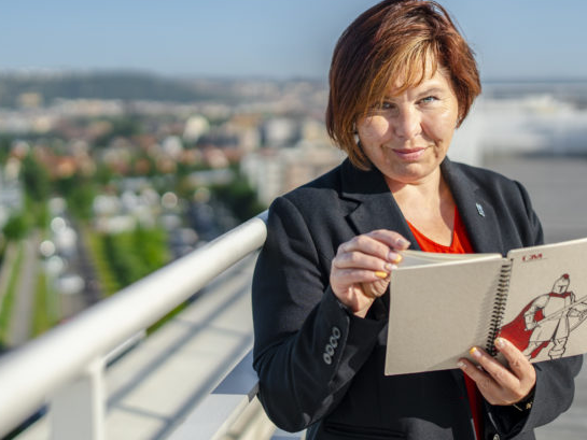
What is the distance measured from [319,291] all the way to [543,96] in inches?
457

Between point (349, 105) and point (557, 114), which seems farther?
point (557, 114)

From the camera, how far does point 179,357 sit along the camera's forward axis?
6928 millimetres

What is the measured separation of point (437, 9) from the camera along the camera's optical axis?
1281 millimetres

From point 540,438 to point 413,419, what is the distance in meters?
1.95

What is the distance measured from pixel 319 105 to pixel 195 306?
414cm

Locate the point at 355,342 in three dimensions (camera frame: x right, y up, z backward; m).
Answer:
(0.08, -0.15, -1.13)

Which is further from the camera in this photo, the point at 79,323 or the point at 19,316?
the point at 19,316

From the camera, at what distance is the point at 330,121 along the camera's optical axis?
1.33m

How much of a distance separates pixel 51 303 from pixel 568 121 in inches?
2445

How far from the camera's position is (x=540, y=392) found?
124 cm

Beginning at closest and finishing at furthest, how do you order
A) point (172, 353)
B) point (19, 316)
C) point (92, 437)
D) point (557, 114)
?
point (92, 437)
point (172, 353)
point (557, 114)
point (19, 316)

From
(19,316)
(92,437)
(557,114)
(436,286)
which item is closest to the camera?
(92,437)

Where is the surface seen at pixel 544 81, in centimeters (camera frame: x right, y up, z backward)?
(398, 220, -1443)

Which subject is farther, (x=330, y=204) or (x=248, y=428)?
(x=248, y=428)

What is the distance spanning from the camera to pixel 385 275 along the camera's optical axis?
1072mm

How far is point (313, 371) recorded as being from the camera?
113 cm

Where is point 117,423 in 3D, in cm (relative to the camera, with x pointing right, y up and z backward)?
(-142, -165, -740)

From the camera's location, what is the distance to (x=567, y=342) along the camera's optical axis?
4.05ft

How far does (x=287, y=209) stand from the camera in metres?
1.29

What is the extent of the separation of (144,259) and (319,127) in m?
71.0

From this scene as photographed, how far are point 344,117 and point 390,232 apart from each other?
0.27 meters

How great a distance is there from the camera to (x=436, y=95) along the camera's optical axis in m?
1.28
